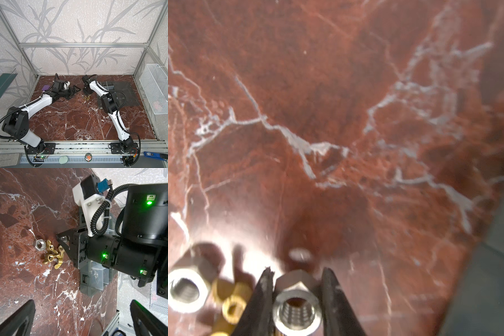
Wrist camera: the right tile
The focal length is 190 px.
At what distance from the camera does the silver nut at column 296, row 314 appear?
roughly 3.4 inches
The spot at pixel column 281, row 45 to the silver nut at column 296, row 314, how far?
roughly 4.7 inches
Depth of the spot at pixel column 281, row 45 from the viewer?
roughly 3.4 inches
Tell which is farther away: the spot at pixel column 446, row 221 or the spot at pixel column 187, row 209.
the spot at pixel column 446, row 221
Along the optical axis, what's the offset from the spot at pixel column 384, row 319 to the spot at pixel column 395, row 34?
roughly -1.0 inches
